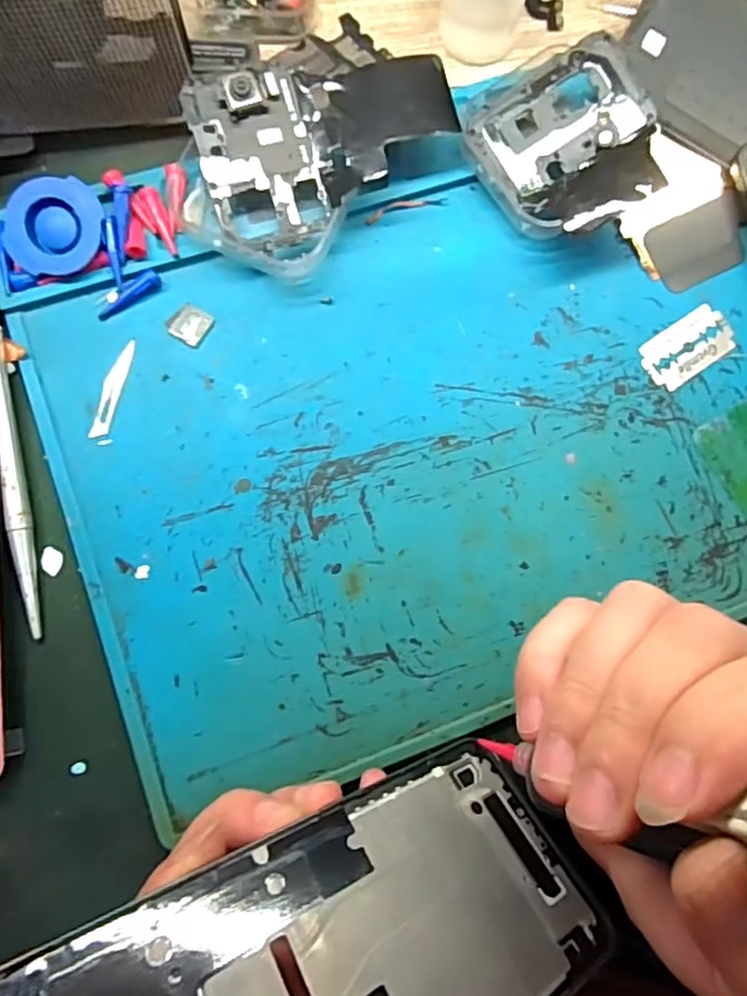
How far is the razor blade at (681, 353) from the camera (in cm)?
25.9
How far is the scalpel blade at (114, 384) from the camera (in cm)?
23.9
